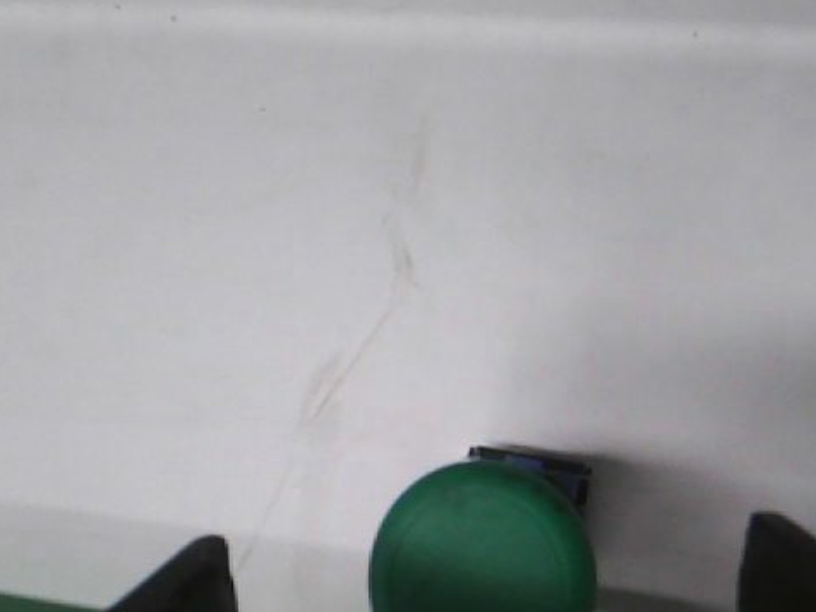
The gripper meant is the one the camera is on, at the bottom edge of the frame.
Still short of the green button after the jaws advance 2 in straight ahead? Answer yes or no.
No

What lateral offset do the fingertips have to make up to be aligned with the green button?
Left: 0.1 in

